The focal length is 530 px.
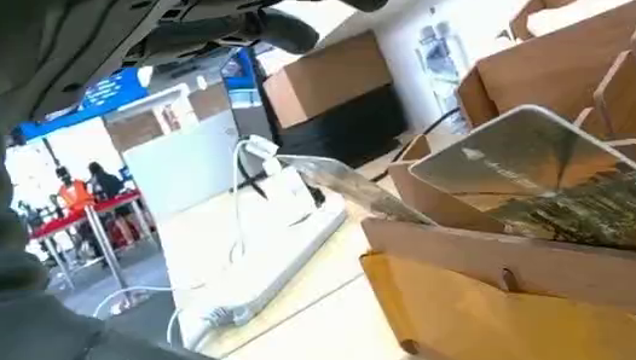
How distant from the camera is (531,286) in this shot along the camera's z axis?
0.137 m

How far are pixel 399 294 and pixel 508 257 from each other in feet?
0.308

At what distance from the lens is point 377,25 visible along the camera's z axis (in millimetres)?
1066

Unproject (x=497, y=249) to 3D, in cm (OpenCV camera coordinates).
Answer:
(5.1, 2.0, 14.4)

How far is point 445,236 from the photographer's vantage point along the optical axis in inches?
6.64

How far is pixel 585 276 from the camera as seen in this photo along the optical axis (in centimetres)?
11.5

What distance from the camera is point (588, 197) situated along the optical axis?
0.097m

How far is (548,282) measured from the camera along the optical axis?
129 millimetres

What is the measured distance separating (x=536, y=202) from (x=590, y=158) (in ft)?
0.090

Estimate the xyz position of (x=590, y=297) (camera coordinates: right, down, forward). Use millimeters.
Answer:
(64, 28, 117)

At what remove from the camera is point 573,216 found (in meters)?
0.108

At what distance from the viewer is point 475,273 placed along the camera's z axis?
161 mm

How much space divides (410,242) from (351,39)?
952 millimetres

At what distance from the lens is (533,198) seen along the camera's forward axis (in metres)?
0.110

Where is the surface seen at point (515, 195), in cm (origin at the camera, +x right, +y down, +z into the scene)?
(4.4, 0.3, 11.3)
